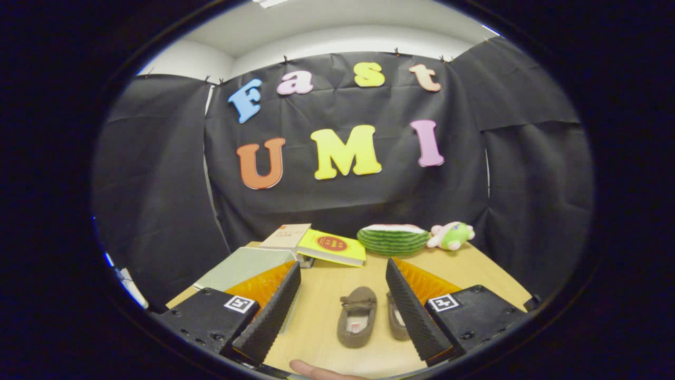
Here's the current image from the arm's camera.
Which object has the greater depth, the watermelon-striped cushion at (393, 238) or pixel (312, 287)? That's the watermelon-striped cushion at (393, 238).
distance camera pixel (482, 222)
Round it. Roughly 69 centimetres from the viewpoint.
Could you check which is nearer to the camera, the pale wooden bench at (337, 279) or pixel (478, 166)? The pale wooden bench at (337, 279), by the look of it.
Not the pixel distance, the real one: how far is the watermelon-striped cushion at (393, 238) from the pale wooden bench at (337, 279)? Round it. Somewhere around 25 centimetres.
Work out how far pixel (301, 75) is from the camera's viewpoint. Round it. Roughly 71 centimetres from the viewpoint.
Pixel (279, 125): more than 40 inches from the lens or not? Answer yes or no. no
